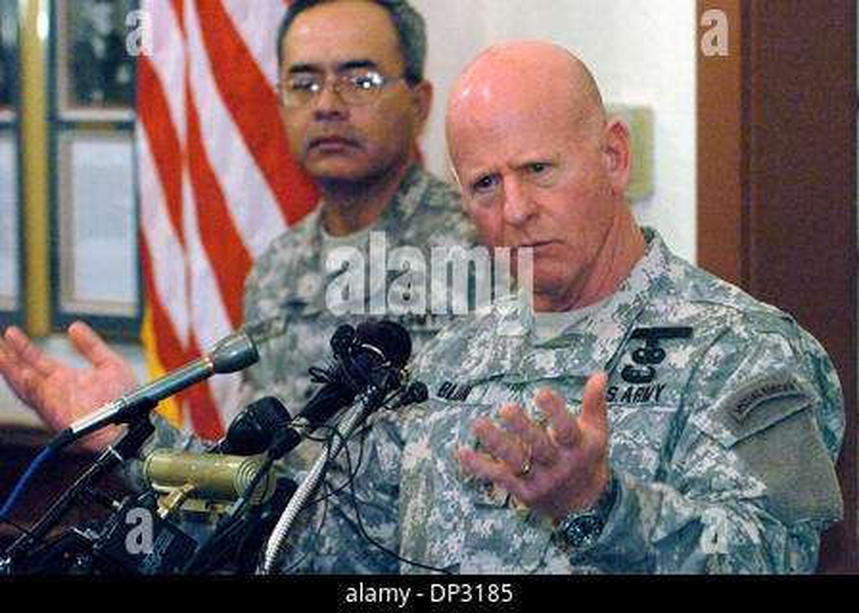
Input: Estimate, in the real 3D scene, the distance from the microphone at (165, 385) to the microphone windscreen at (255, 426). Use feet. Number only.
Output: 0.3
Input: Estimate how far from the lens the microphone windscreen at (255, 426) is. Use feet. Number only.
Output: 5.1
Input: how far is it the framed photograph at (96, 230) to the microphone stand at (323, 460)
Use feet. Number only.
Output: 5.1
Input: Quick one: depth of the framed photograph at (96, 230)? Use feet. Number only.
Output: 9.8
